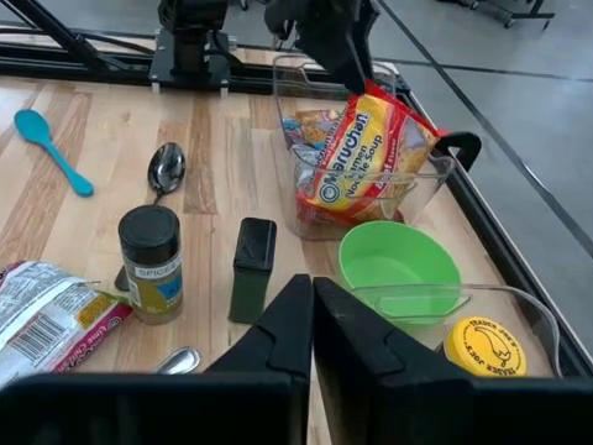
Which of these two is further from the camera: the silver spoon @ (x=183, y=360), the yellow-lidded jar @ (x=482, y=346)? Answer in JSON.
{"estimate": "silver spoon"}
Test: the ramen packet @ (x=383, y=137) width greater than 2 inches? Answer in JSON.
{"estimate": true}
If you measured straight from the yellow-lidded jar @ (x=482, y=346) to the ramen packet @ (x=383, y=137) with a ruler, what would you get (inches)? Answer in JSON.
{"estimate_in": 8.8}
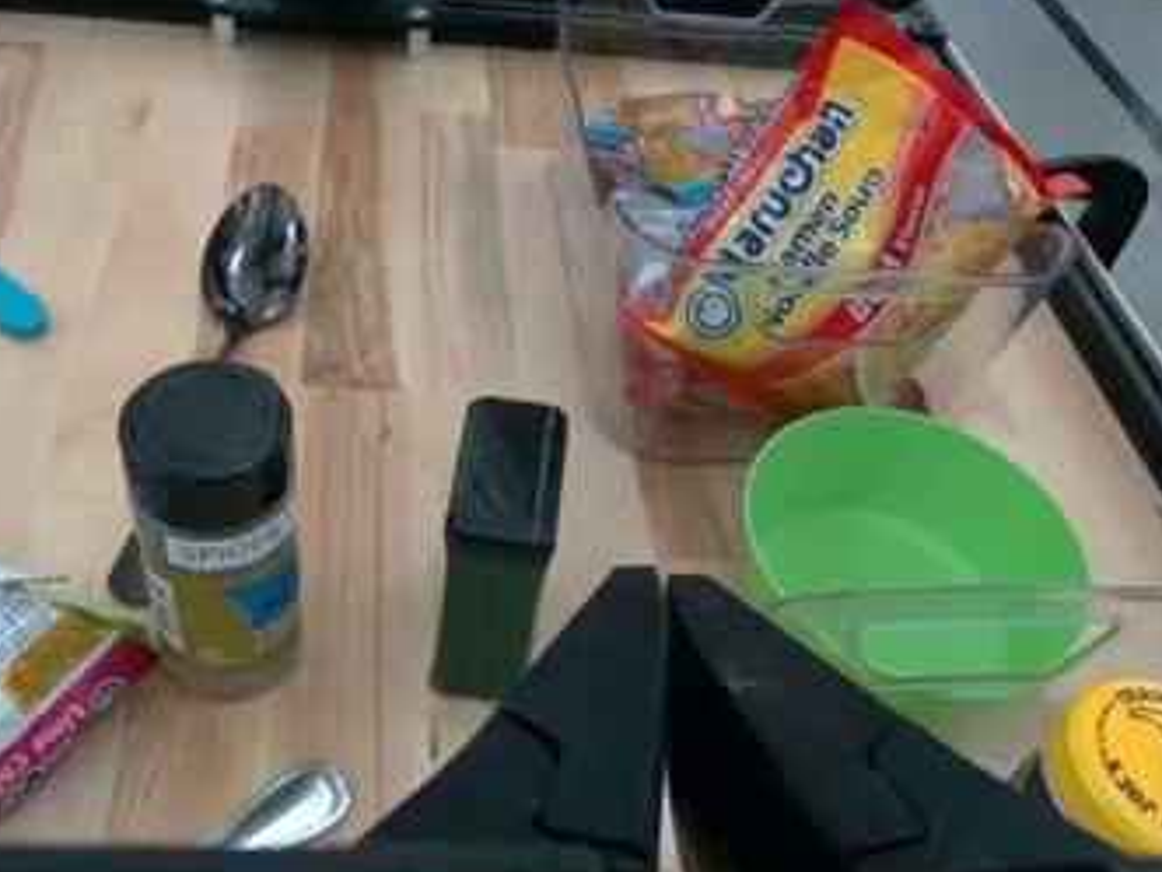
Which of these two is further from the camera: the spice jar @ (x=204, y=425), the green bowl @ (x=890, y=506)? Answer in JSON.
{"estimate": "green bowl"}
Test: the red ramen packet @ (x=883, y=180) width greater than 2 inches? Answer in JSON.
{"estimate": true}
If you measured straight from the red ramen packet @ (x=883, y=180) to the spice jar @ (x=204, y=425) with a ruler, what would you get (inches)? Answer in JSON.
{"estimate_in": 9.4}
